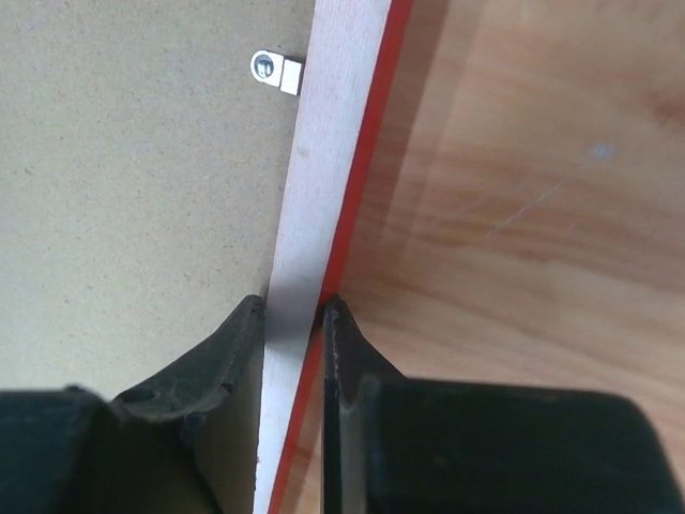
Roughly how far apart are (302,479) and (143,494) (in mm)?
165

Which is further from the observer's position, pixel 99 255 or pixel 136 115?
pixel 99 255

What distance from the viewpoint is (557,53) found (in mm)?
103

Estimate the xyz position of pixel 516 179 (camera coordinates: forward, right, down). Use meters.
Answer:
(0.117, 0.043, -0.019)

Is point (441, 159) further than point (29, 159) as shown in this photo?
No

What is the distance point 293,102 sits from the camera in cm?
12.5

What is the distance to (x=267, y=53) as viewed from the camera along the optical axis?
0.392ft

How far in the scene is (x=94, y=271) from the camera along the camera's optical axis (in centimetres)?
18.2

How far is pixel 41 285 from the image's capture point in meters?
0.199

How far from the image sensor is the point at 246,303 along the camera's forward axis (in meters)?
0.134

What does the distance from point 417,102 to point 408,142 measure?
1.1cm

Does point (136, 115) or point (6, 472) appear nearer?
point (6, 472)

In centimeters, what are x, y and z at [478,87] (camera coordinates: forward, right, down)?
(11.1, 3.2, -4.0)

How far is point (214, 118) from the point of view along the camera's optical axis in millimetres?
134

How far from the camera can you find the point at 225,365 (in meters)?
0.088

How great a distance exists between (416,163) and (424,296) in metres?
0.041

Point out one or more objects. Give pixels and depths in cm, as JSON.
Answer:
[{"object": "small metal turn clip", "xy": [274, 72], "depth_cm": 12.1}]

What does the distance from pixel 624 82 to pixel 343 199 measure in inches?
2.64
